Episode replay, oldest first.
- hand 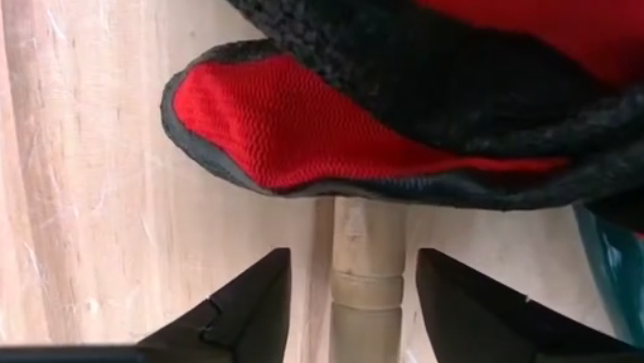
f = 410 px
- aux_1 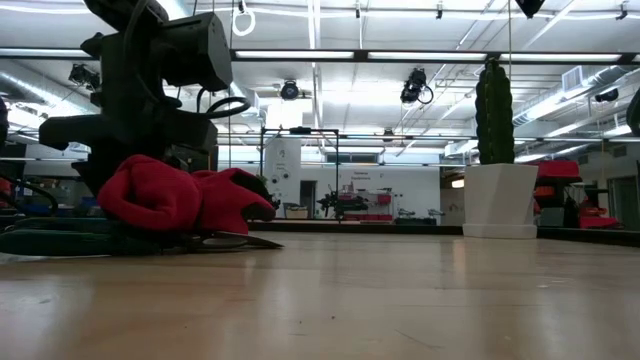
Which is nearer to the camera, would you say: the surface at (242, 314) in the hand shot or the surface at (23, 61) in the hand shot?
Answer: The surface at (242, 314) in the hand shot.
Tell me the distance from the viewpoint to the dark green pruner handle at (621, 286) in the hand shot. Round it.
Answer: About 10 cm.
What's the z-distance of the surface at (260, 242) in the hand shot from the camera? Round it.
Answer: About 11 cm.
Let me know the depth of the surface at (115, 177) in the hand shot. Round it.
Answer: About 11 cm.
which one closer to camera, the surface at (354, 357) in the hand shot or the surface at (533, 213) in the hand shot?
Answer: The surface at (354, 357) in the hand shot.
